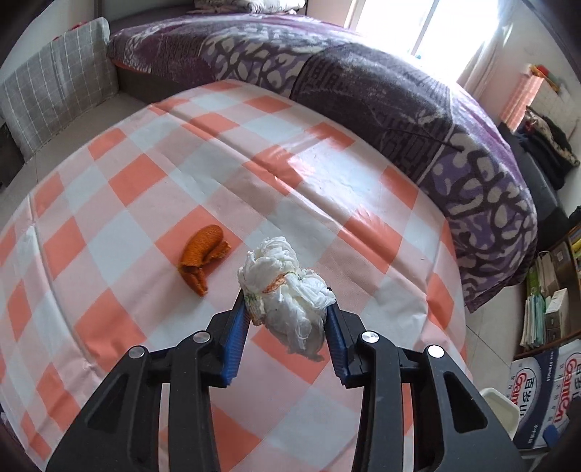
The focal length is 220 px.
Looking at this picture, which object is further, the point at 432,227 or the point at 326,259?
the point at 432,227

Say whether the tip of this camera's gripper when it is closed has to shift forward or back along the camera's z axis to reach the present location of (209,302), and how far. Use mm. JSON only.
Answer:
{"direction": "forward", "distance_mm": 25}

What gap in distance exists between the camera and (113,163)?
199mm

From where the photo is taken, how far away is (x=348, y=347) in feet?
0.239

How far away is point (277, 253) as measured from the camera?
122 millimetres

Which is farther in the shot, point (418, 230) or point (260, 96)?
point (260, 96)

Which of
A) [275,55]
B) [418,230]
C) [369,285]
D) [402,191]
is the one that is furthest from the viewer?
[275,55]

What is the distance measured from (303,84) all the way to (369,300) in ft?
1.141

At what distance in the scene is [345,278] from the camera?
0.179 m

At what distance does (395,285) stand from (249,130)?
232mm

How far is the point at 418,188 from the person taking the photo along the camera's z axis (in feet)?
0.914

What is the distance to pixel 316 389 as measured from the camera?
137mm

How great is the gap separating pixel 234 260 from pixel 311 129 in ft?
0.682

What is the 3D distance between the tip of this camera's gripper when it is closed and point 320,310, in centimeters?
3.2

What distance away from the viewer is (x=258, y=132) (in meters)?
0.247

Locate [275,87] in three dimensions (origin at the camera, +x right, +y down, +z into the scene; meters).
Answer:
(-0.020, -0.280, 0.340)

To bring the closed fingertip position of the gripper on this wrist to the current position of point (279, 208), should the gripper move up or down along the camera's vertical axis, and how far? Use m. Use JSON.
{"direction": "up", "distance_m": 0.063}

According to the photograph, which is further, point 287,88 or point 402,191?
point 287,88

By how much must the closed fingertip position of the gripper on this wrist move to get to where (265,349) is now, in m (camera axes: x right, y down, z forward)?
(-0.014, 0.044, 0.016)

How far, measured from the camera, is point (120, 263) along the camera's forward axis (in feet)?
0.503

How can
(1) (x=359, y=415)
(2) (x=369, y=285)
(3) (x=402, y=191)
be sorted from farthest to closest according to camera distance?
(3) (x=402, y=191), (2) (x=369, y=285), (1) (x=359, y=415)

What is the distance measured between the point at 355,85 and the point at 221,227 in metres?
0.297

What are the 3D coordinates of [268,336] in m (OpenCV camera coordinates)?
(-0.013, 0.069, 0.152)

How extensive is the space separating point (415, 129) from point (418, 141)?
1.9cm

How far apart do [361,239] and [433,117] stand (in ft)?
0.817

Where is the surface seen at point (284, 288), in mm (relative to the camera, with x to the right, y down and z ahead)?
(-1, 24, 109)

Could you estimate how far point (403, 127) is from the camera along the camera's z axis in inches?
10.73
